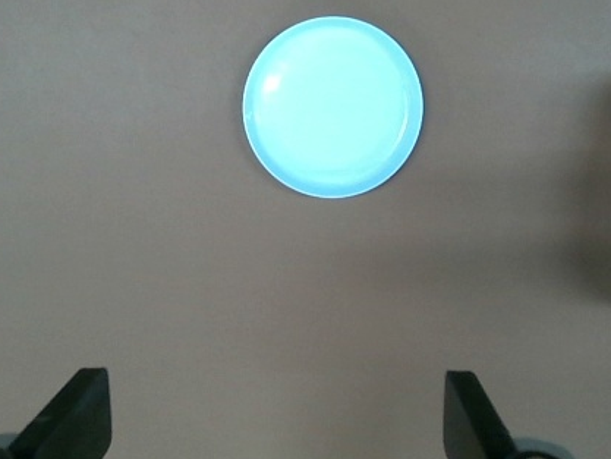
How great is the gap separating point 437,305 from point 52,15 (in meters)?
0.519

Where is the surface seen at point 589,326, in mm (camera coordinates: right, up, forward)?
(320, -108, 641)

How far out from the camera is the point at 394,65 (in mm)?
573

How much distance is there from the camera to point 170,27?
58.1 cm

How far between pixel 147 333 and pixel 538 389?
17.67 inches

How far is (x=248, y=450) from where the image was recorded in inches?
26.68

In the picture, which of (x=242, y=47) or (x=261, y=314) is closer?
(x=242, y=47)

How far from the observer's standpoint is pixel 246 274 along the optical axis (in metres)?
0.634

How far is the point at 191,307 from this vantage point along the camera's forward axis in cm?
64.3

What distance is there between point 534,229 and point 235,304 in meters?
0.340

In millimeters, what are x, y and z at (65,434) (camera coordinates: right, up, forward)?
(-53, -45, 129)

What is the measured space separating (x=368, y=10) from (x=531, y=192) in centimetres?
26.2

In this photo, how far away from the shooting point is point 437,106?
0.594 metres

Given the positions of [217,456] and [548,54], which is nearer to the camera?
[548,54]

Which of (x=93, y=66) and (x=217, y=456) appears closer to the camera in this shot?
(x=93, y=66)

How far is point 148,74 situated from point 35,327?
313 mm

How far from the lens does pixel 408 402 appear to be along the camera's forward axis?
0.663 meters

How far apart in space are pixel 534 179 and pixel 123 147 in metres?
0.444

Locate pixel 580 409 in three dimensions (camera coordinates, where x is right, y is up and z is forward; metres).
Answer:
(0.317, -0.206, 0.661)

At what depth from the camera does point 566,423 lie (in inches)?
26.17

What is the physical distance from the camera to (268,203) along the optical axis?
0.618m
